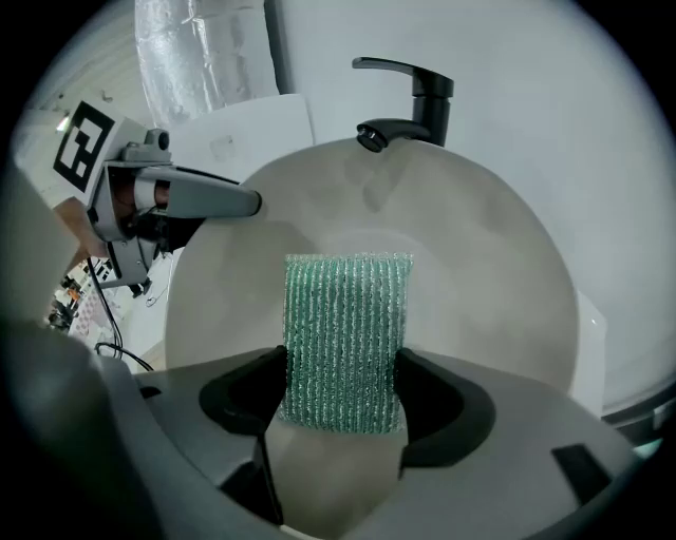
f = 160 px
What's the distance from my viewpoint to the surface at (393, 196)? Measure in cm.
16.3
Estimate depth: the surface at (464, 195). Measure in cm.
12.3
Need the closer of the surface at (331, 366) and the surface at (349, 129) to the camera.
surface at (331, 366)
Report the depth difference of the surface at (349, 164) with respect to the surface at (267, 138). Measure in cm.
-18.2
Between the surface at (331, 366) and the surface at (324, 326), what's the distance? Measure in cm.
2.2
